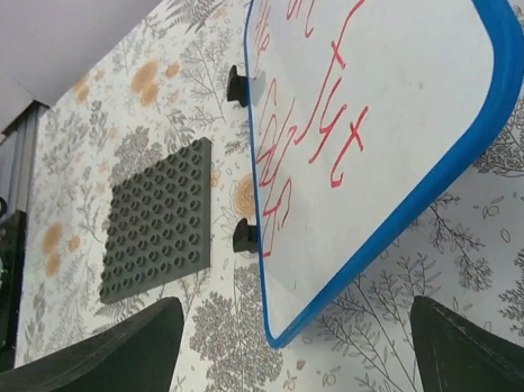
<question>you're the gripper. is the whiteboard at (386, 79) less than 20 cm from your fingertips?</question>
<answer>yes</answer>
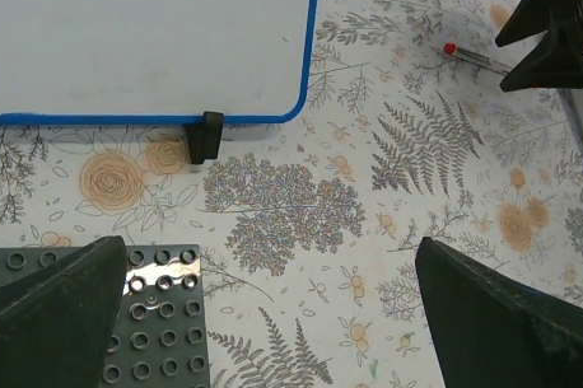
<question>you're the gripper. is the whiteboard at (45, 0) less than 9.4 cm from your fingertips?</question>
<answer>no</answer>
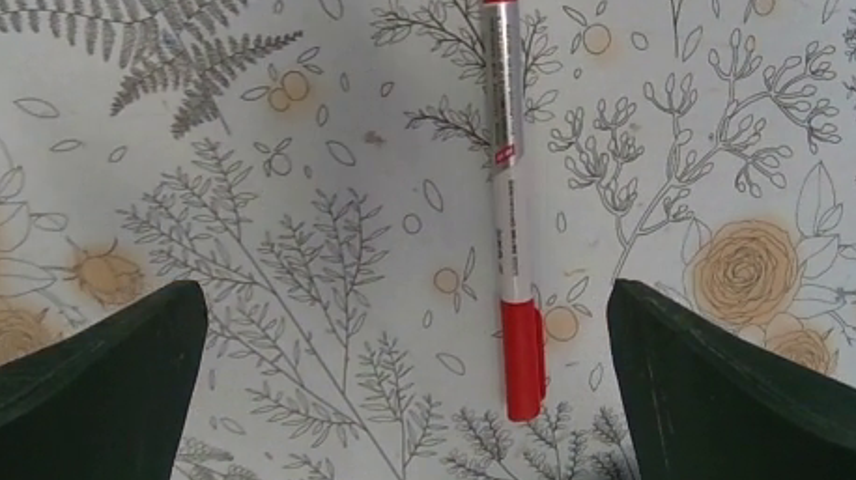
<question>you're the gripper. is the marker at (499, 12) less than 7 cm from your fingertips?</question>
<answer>no</answer>
